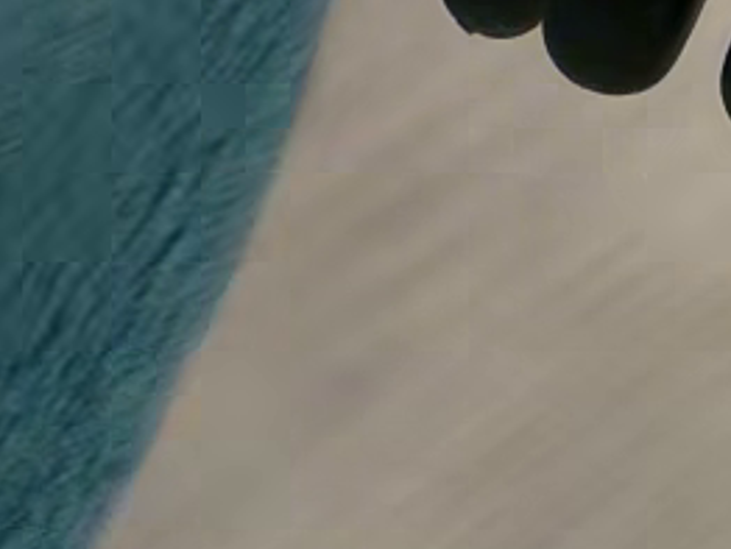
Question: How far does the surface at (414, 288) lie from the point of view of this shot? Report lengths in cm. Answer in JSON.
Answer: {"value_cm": 56.6}

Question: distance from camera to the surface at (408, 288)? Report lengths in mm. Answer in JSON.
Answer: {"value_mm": 566}

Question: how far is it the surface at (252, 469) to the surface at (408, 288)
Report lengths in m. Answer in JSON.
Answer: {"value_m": 0.116}

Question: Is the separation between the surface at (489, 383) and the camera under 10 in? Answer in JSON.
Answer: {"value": false}

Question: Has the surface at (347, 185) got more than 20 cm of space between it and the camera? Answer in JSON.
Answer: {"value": true}

